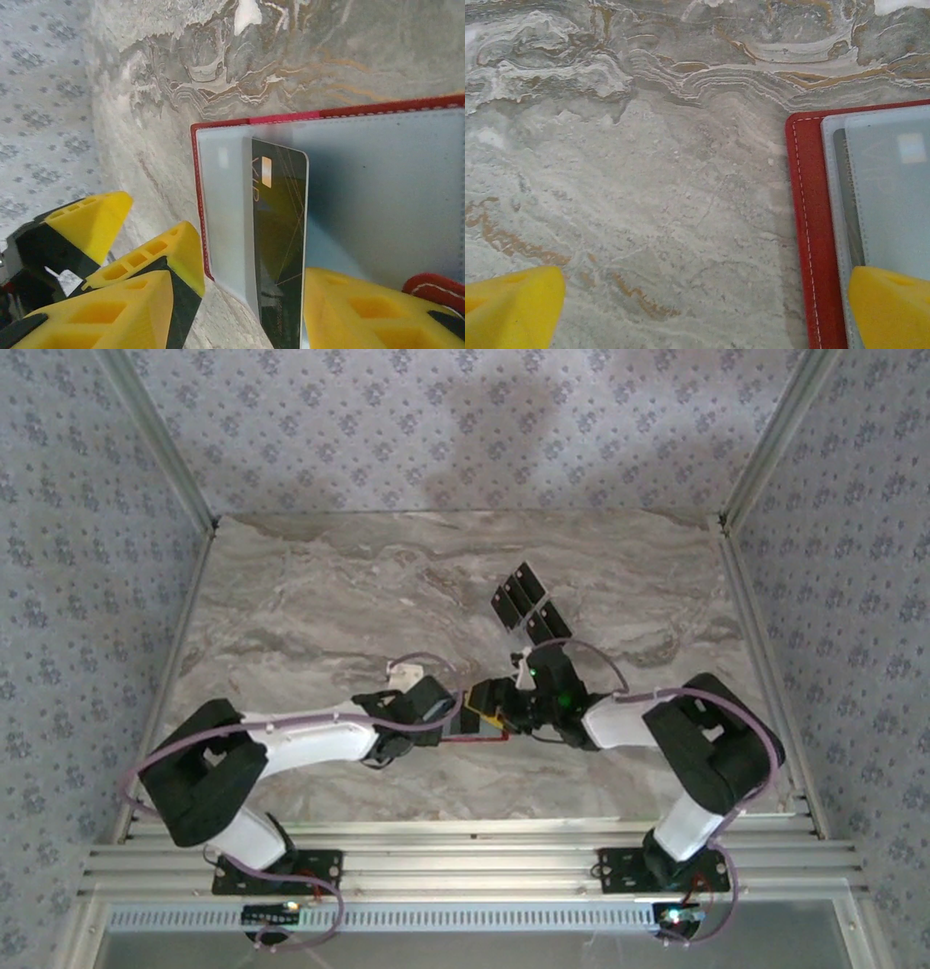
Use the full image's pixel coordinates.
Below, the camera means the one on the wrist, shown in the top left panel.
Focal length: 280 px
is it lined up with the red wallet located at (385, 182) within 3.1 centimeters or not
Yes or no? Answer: No.
